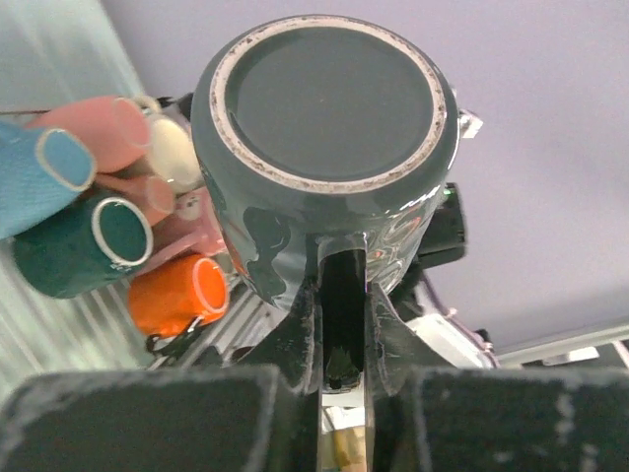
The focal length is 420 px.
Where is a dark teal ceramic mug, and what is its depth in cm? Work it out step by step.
Pixel: (326, 110)
Endpoints: (205, 178), (458, 133)
Size in the image = √((458 - 205)² + (178 - 133)²) = 257 px
Physical size ≈ 7.4 cm
Depth = focal length × physical size / size in the image = 420 × 7.4 / 257 = 12.1 cm
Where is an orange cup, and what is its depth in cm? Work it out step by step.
Pixel: (177, 293)
Endpoints: (165, 264), (188, 323)
Size in the image = √((188 - 165)² + (323 - 264)²) = 63 px
Physical size ≈ 7.4 cm
Depth = focal length × physical size / size in the image = 420 × 7.4 / 63 = 49.3 cm
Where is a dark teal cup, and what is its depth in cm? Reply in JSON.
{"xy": [88, 245], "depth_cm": 36.7}
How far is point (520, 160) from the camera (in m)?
0.726
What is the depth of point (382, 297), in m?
0.121
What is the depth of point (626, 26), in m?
0.639
